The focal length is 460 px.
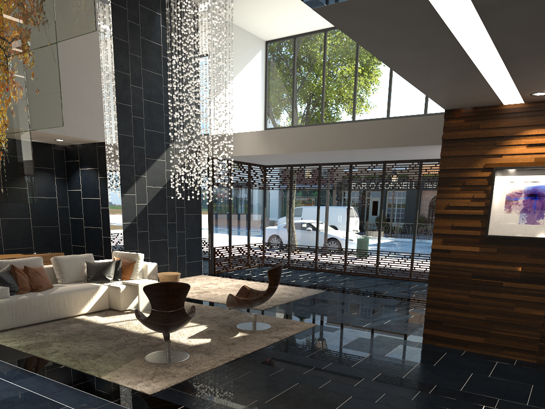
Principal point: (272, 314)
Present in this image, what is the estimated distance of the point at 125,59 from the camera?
28.5 feet

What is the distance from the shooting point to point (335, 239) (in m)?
12.1

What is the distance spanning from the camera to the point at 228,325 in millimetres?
6593

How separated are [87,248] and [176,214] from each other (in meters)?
2.07

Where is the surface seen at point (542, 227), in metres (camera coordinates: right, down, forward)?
(2.91, -0.94, 4.95)

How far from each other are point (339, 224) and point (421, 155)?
9.33ft

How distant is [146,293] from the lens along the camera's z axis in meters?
4.65

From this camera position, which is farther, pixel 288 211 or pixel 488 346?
pixel 288 211

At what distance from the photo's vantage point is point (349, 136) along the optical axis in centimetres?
898

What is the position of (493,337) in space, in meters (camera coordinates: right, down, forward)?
(2.62, 0.27, 5.45)

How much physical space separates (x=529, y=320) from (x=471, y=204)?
1.48 metres

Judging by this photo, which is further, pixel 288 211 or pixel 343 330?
pixel 288 211

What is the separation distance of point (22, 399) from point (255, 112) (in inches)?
409

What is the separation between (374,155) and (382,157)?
47 cm

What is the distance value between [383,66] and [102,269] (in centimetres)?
796

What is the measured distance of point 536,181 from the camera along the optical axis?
4.90 m

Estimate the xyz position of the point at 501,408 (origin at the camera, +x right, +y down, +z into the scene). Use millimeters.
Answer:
(2002, 815, 4010)

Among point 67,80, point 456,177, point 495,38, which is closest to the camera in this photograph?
point 495,38

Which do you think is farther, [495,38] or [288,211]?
[288,211]

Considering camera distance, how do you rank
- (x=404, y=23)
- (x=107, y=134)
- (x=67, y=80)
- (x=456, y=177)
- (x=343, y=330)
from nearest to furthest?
(x=404, y=23) → (x=456, y=177) → (x=343, y=330) → (x=67, y=80) → (x=107, y=134)

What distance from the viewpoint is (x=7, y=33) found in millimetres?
3613

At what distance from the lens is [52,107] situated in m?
3.46

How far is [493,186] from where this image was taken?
5109 millimetres
